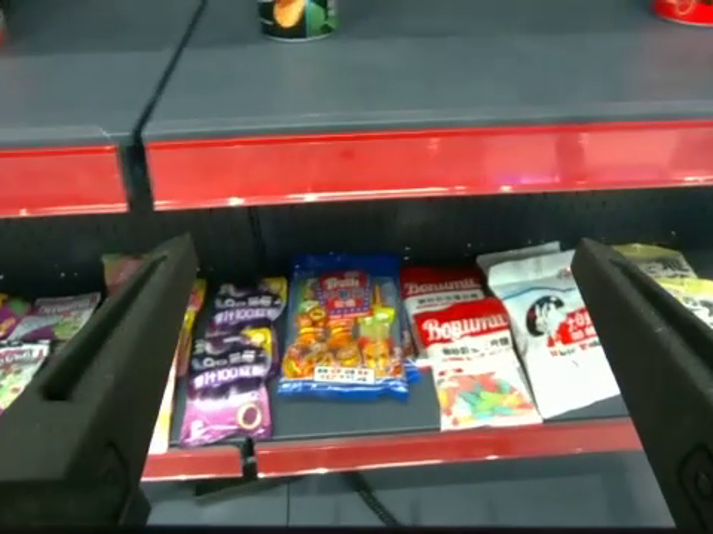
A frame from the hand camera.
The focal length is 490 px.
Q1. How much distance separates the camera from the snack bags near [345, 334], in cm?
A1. 65.4

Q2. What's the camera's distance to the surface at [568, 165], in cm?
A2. 30.1

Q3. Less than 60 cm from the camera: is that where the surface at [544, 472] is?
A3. no

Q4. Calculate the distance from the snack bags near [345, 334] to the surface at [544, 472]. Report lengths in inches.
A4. 22.4

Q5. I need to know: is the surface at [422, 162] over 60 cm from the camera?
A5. no

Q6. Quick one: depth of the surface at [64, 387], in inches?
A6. 3.1

